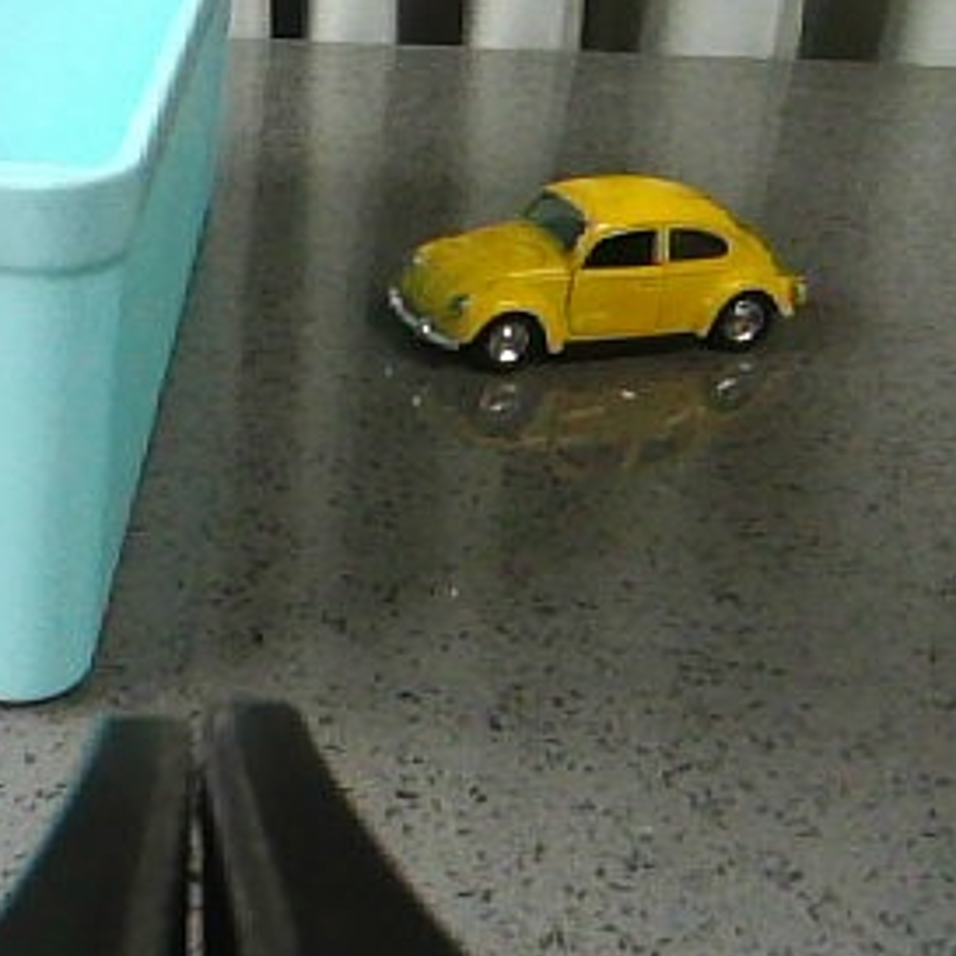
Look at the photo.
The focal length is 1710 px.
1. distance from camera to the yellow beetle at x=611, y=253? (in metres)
0.449 m.
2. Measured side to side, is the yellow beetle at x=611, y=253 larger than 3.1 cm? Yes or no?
Yes.
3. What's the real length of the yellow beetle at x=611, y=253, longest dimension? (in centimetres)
10.2 cm.
